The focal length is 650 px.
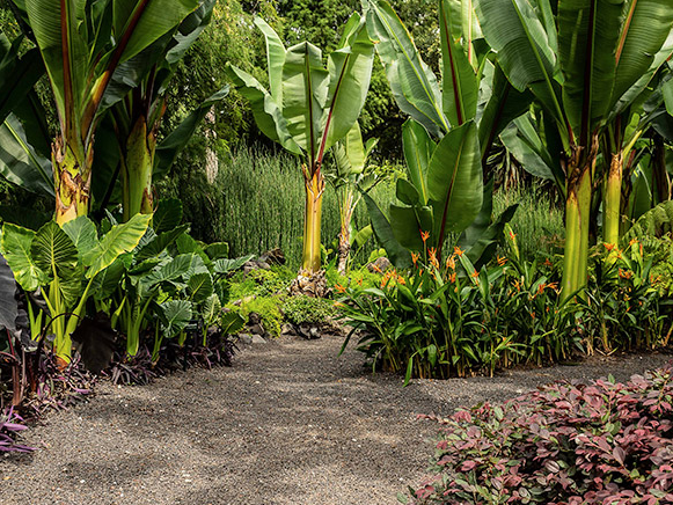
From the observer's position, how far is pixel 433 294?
3990 mm

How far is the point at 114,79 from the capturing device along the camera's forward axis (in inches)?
147

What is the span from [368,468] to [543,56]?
300 cm

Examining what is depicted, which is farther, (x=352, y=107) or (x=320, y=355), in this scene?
(x=352, y=107)

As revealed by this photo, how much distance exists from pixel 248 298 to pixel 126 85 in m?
3.21

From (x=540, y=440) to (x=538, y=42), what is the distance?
3193mm

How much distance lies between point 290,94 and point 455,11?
6.59 feet

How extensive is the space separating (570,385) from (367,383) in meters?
1.82

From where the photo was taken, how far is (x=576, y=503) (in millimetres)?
1602

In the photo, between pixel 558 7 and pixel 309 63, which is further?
pixel 309 63

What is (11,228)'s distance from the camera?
3102mm

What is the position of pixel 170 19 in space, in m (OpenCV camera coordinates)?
(-0.87, -1.23, 3.48)

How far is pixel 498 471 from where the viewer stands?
1.88 m

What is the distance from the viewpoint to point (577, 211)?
451 centimetres

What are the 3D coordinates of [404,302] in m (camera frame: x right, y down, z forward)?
(0.43, 0.32, 4.08)

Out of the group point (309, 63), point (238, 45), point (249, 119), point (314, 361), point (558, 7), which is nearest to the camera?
point (558, 7)

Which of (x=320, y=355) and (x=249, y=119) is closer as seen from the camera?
(x=320, y=355)

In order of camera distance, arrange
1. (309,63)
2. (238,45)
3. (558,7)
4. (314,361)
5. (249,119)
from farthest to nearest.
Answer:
(249,119)
(238,45)
(309,63)
(314,361)
(558,7)

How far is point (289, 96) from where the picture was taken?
6810 millimetres

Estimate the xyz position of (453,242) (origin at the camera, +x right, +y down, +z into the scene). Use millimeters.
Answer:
(1090, -91, 6072)

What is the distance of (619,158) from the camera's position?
5.24m

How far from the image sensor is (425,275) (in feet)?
13.6

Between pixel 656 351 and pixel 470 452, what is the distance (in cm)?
338
